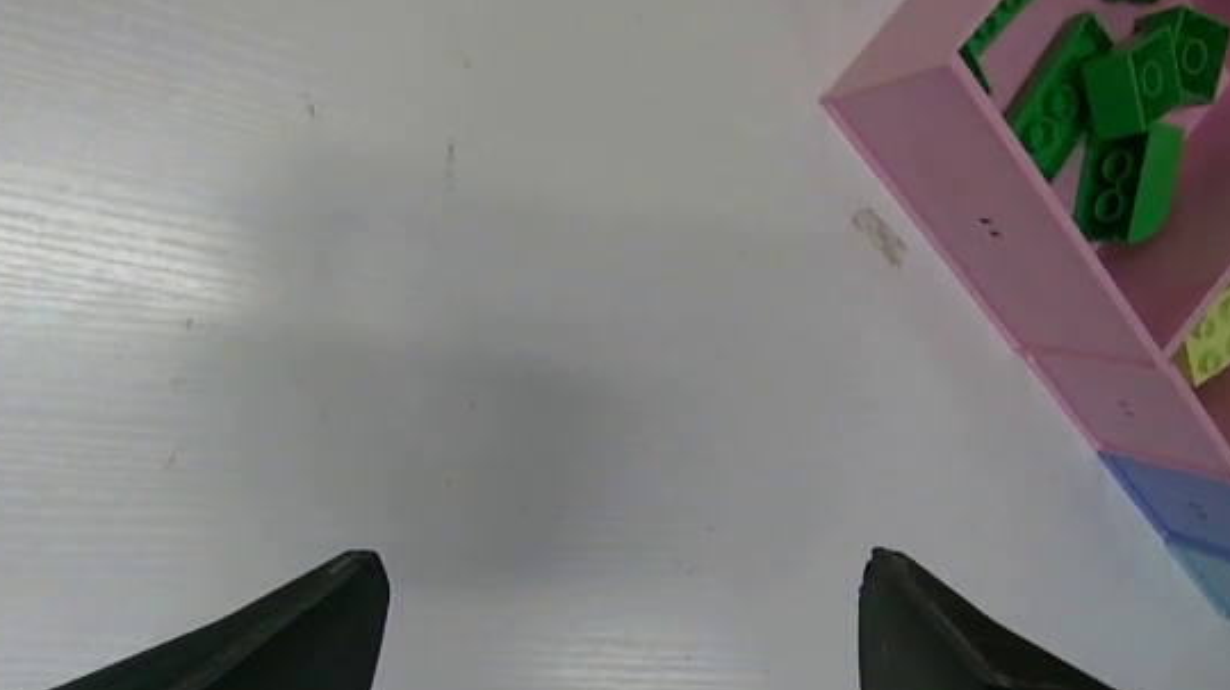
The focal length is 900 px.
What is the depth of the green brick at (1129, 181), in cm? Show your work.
Actual span ~ 3.8 cm
Opposite edges: (1082, 172), (1173, 191)
Apparent span = sqrt((1173 - 1082)**2 + (191 - 172)**2) = 93 px
Depth = focal length * actual span / apparent span = 900 * 3.8 / 93 = 36.8 cm
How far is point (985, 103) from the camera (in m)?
0.281
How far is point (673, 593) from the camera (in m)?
0.364
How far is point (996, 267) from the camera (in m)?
0.355
